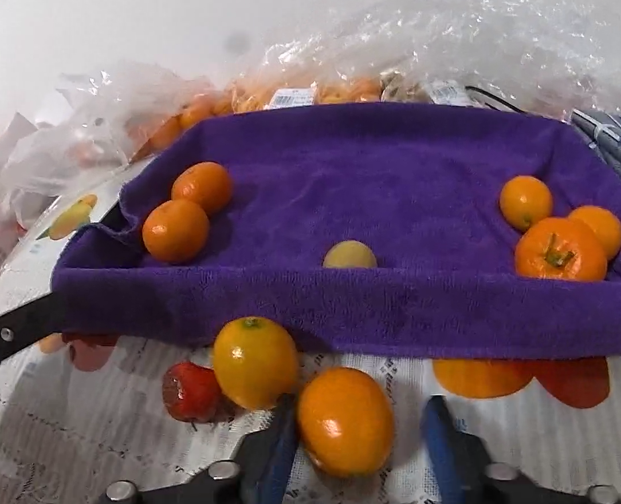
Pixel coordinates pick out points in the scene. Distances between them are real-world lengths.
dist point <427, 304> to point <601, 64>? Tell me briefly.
It's about 417 mm.
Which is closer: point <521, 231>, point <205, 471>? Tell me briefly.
It looks like point <205, 471> is nearer.
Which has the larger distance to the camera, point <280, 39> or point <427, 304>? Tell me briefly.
It's point <280, 39>.
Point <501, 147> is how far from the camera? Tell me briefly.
Maybe 240 mm.
